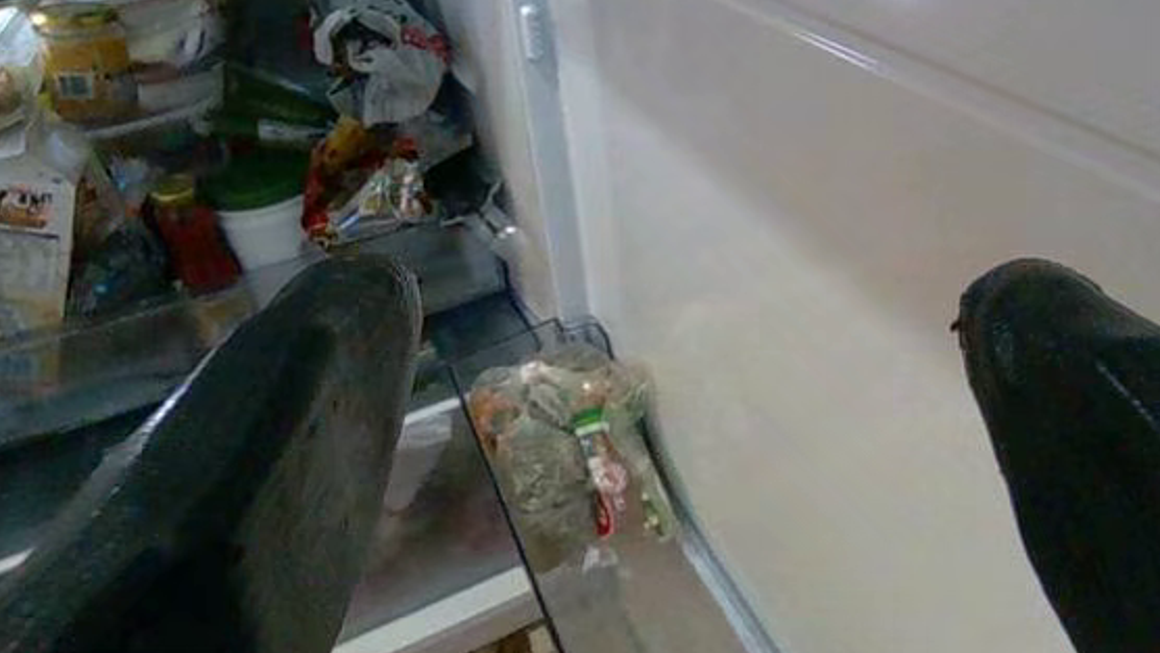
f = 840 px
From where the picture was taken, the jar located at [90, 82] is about 65.6 centimeters away.
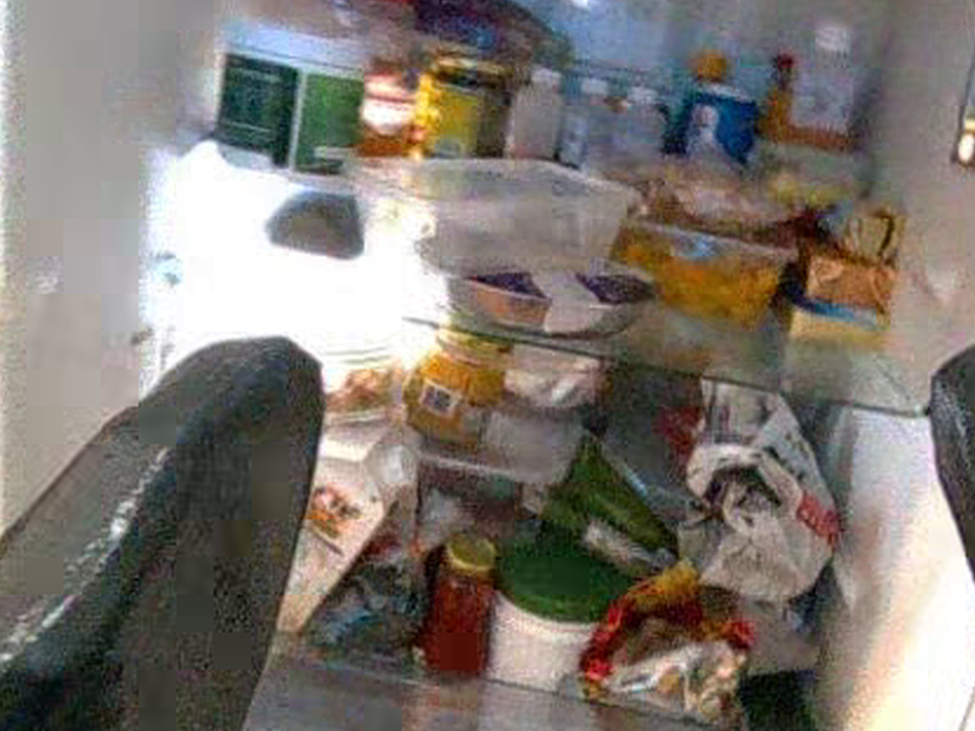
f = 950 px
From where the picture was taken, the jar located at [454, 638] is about 62.6 centimeters away.
